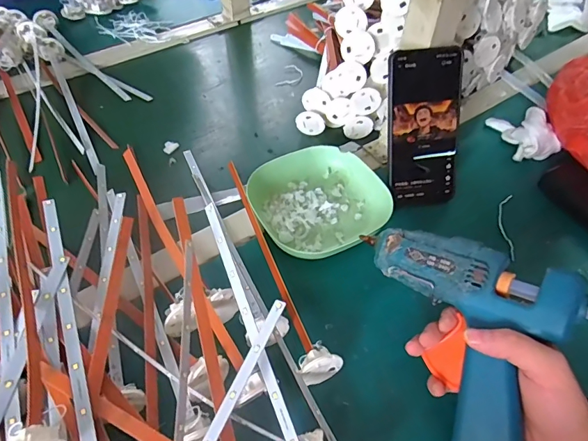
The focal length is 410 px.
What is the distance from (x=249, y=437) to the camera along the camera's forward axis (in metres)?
0.301

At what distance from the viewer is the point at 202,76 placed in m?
0.676

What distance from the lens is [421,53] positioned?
42.0 cm

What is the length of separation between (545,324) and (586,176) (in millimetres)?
273

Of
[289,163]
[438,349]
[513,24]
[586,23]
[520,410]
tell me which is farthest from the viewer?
[586,23]

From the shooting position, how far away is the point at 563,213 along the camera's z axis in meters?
0.472

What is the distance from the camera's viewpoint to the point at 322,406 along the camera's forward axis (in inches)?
13.45

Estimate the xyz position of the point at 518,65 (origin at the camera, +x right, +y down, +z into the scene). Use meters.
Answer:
(0.385, -0.265, 0.711)

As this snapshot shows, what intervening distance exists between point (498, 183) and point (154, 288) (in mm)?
414

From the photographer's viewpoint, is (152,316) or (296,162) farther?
(296,162)

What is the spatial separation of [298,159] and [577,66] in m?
0.426

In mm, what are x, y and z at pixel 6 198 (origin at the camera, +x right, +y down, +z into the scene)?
(-269, -21, 388)

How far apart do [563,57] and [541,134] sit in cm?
24.9

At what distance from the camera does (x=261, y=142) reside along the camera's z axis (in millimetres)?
569

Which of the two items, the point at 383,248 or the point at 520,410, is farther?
the point at 383,248

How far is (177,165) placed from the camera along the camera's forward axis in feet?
1.747

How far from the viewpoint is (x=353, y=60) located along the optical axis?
1.651 ft

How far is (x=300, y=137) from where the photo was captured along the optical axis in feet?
1.906

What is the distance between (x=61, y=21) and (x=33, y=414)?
0.773 meters

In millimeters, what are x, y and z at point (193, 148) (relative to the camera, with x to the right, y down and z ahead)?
(-136, -97, 559)

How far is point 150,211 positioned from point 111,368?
0.145 meters

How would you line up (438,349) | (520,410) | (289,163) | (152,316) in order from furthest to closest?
1. (289,163)
2. (152,316)
3. (438,349)
4. (520,410)

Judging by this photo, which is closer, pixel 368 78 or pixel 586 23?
pixel 368 78
